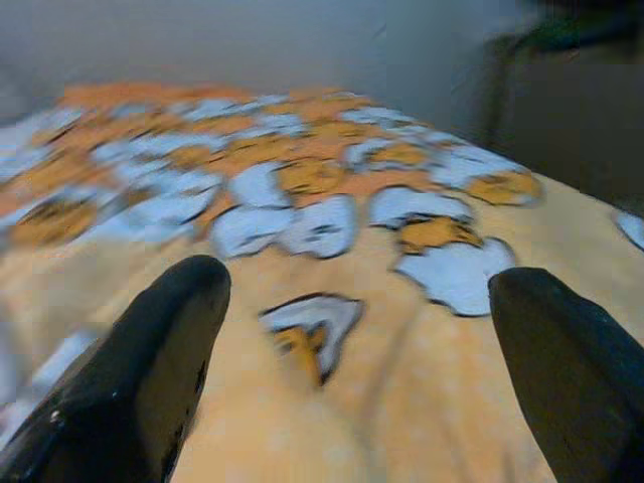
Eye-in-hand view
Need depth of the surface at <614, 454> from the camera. around 6.1 cm
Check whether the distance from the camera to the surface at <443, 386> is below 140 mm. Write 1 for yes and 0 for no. 0
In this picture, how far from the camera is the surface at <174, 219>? around 49.2 cm
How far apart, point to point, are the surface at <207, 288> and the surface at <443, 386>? around 23.9 cm
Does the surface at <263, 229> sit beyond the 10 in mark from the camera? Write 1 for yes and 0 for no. 1
